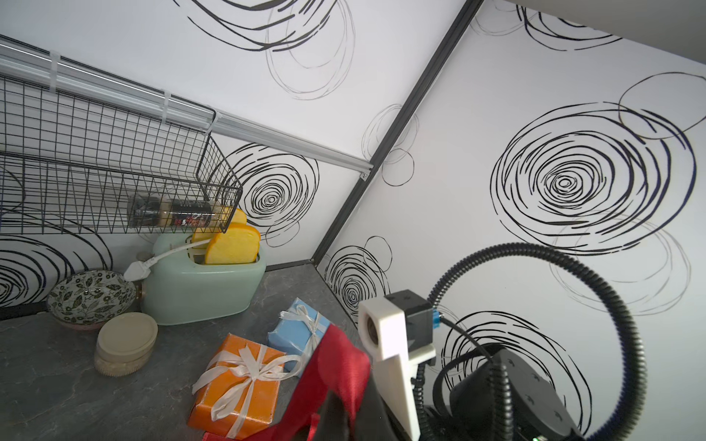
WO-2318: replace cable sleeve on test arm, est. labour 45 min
what depth is the light-blue box seen at column 293, row 331 at
Tell me briefly. -> That's 60.0 cm.
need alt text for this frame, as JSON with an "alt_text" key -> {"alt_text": "Tilted view of a grey countertop with wrapped gifts and kitchen items against a white wall with black swirl patterns"}
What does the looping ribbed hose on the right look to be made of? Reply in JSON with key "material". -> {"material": "black plastic"}
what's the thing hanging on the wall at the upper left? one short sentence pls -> It's a black wire basket hanging from a rail.
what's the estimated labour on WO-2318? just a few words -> 45 min
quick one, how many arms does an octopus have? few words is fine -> Eight arms
I'd like to know the distance between point column 460, row 403 and the light-blue box seen at column 293, row 331. Tell me briefly. -> They're about 47.3 cm apart.
